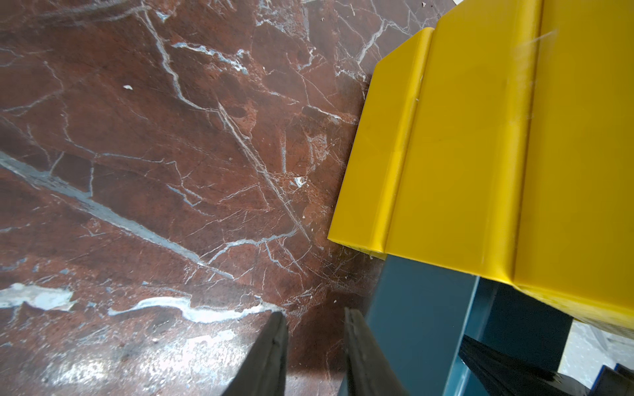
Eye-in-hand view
Do you think pixel (242,352) or pixel (435,323) is closer to the camera? Tell me briefly. -> That's pixel (435,323).
Say the depth of pixel (301,147). In centimeters, please. Tell me briefly. -> I'd say 21.9 centimeters.
In this picture, how far from the camera is pixel (70,20)? In centimeters, please. Tell me briefly. -> Approximately 13.8 centimeters.
What's the z-distance of pixel (67,34) from the camera? In centimeters, please. Tell me briefly. -> The depth is 13.7 centimeters.
